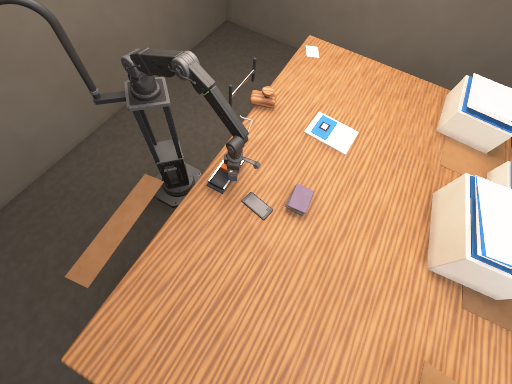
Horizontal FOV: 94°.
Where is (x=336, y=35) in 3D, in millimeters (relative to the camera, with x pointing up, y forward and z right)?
(1762, 2700, 907)

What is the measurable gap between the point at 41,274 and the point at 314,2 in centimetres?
339.3

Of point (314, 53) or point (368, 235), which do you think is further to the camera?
point (314, 53)

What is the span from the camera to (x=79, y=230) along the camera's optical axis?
168.6cm

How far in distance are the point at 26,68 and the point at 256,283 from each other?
6.127 feet

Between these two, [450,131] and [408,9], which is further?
[408,9]

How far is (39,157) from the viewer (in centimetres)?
178.0

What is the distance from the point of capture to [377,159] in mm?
1312

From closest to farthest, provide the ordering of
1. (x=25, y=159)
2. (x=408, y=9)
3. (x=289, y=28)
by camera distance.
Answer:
(x=25, y=159) < (x=408, y=9) < (x=289, y=28)

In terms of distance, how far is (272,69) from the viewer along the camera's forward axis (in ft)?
9.06

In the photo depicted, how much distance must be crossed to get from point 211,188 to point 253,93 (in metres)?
0.65

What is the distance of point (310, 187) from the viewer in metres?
1.18

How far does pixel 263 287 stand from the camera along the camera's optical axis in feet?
3.08

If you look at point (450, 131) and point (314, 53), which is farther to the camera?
point (314, 53)

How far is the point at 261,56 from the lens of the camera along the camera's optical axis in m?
2.86

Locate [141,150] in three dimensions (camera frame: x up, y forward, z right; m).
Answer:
(0.356, 2.054, -0.981)

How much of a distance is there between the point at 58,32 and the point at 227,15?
284.4 centimetres

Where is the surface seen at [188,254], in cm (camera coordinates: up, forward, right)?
(-25.2, 96.8, -27.3)

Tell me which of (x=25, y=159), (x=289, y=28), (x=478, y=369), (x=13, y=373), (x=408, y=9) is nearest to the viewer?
(x=478, y=369)

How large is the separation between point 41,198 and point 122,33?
142.3 centimetres

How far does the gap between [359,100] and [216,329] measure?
4.922ft

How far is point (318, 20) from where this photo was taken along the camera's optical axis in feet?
8.75

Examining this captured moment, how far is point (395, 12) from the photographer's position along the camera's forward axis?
2.32m
